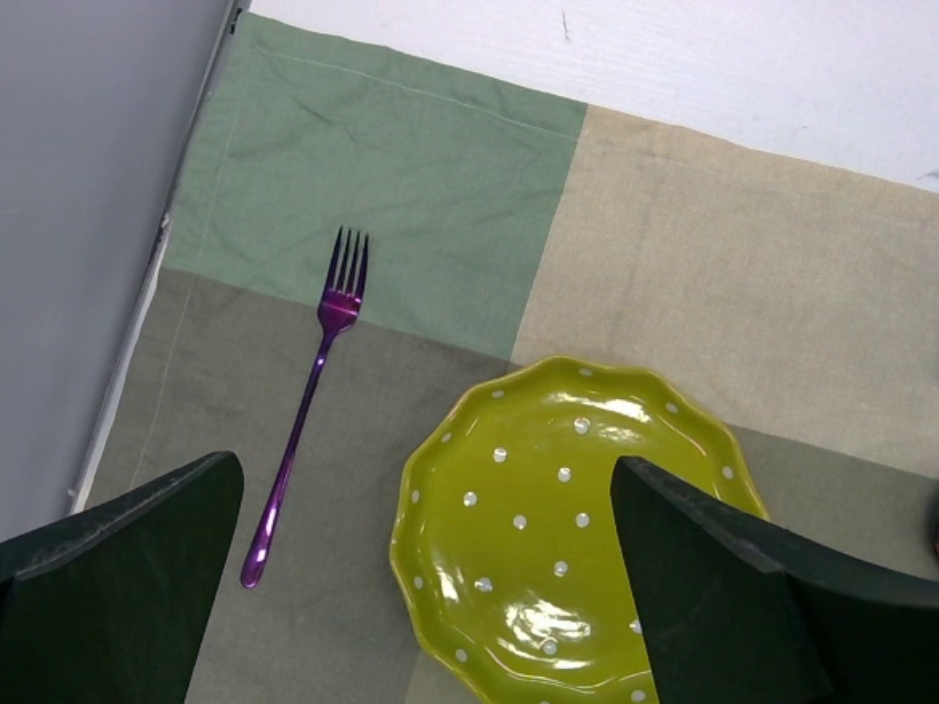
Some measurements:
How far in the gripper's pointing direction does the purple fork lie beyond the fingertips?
Something like 13.1 centimetres.
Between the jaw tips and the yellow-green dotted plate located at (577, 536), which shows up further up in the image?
In the image, the jaw tips appear further up.
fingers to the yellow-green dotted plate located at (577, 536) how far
approx 21.1 centimetres
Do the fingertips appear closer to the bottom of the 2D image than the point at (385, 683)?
No.
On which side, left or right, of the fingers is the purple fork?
Hmm, left.
